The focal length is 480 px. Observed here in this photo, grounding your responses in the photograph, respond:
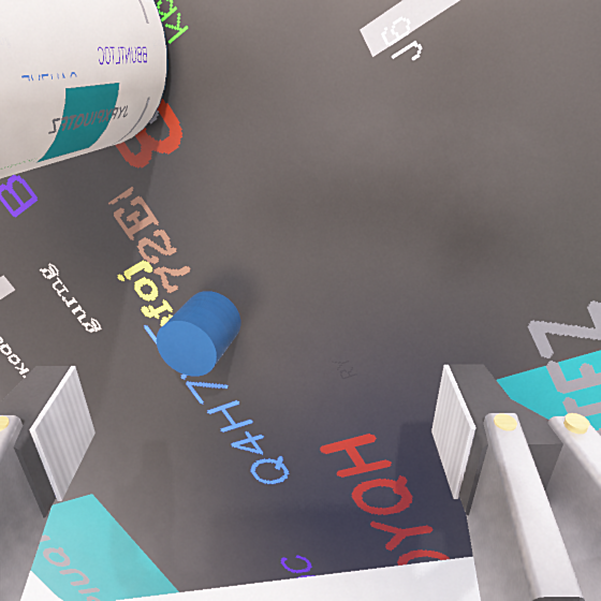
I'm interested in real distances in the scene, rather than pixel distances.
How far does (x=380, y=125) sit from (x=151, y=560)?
0.984 feet

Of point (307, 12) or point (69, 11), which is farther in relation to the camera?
point (307, 12)

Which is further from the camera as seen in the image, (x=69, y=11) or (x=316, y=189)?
(x=316, y=189)

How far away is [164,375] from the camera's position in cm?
23.1

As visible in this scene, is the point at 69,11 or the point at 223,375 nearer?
the point at 69,11

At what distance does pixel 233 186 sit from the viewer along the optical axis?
0.177 m

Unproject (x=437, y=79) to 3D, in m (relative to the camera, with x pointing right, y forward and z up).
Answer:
(0.041, 0.144, 0.066)

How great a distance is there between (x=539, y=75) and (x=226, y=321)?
13.4 cm

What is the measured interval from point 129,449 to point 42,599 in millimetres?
226

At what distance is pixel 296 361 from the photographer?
0.678 ft

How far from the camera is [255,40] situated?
15.3 centimetres

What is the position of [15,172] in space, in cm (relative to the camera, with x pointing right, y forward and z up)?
(-7.7, 12.9, 3.4)

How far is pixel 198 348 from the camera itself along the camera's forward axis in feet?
0.604

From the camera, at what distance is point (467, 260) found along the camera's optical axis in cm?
16.7

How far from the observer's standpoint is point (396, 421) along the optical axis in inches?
8.15

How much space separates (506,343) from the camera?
177 mm

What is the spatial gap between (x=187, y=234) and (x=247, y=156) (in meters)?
0.042
